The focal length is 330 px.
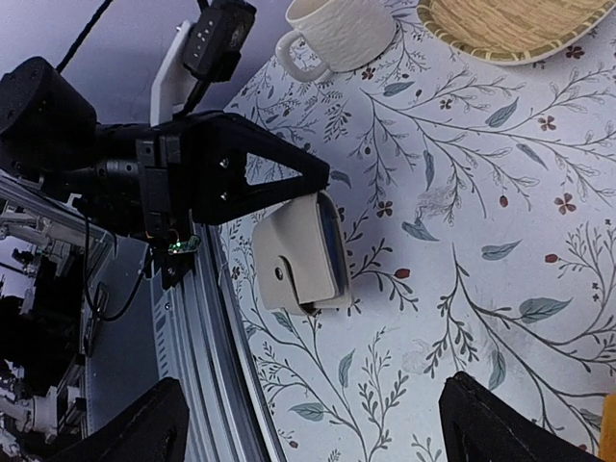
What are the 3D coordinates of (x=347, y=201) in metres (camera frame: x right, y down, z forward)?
(0.032, -0.023, 0.273)

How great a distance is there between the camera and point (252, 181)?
1.239 ft

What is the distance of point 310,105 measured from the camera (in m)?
0.360

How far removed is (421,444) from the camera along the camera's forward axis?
163 millimetres

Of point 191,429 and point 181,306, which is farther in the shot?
point 181,306

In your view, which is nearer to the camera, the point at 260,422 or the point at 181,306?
the point at 260,422

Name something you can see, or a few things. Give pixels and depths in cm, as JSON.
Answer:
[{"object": "wallet", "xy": [300, 250], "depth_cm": 20.7}]

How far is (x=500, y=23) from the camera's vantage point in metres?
0.219

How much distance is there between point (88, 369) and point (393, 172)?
2.411 ft

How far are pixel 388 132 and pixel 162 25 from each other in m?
0.439

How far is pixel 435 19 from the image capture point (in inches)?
9.55

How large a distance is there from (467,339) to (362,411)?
0.279 ft

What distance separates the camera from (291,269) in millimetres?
216

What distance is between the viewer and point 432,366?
0.591 feet

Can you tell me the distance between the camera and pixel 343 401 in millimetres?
208

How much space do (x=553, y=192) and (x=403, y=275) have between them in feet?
0.380

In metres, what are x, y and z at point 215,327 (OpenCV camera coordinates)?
(-0.099, 0.104, 0.326)
